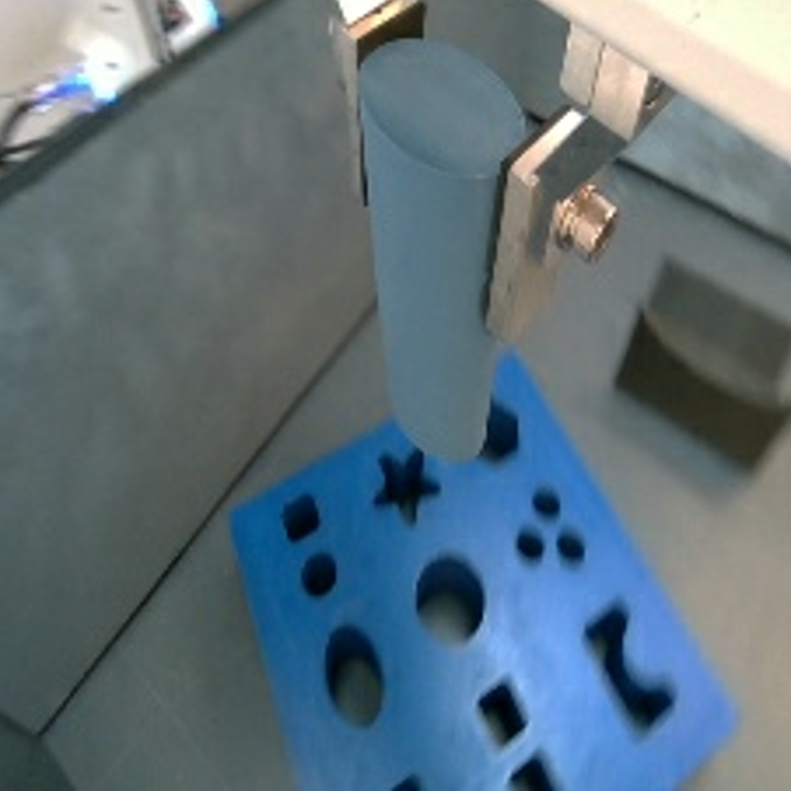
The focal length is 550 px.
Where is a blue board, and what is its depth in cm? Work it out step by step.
Position in the image: (498, 624)
Edges: (289, 739), (632, 549)
Apparent size = √((632 - 289)² + (739 - 549)²) = 392 px
Physical size ≈ 22.5 cm
Distance = focal length × physical size / apparent size = 550 × 22.5 / 392 = 31.6 cm
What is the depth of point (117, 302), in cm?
38.2
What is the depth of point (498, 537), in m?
0.36
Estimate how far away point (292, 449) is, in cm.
44.6
